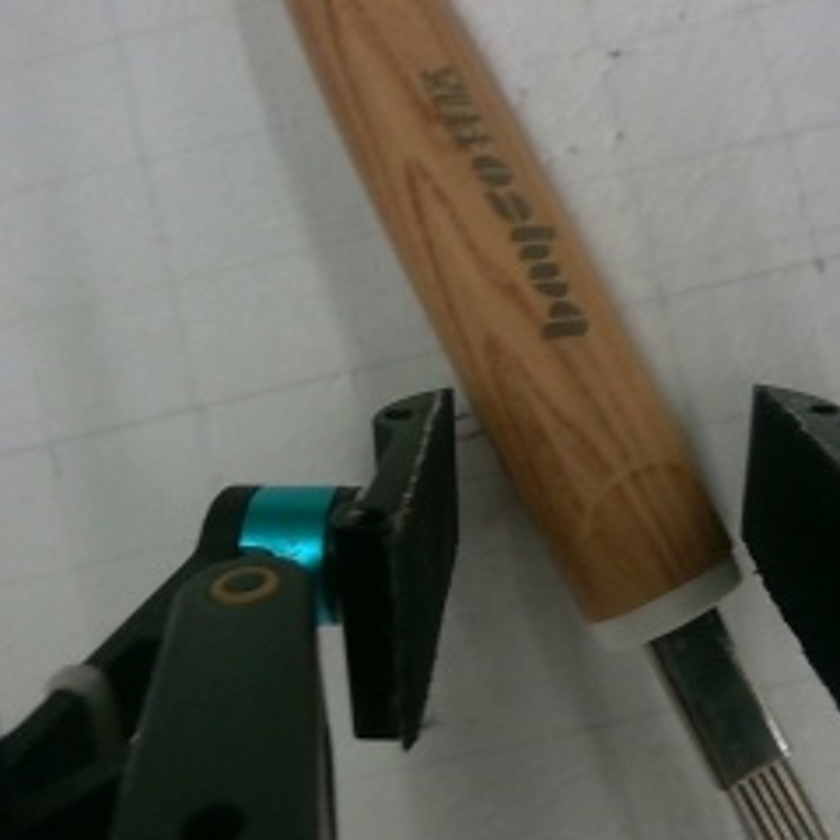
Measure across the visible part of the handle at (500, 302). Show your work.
Physical span ~ 2.1 cm
Endpoints: (437, 334), (591, 258)
Span in the image = sqrt((591 - 437)**2 + (334 - 258)**2) = 172 px
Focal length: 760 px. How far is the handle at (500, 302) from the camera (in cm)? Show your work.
Distance = focal length * physical span / span in the image = 760 * 2.1 / 172 = 9.3 cm
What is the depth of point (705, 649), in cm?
9.7
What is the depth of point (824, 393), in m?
0.111
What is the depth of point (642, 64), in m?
0.113
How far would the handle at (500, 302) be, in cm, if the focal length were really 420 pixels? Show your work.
Distance = focal length * physical span / span in the image = 420 * 2.1 / 172 = 5.1 cm
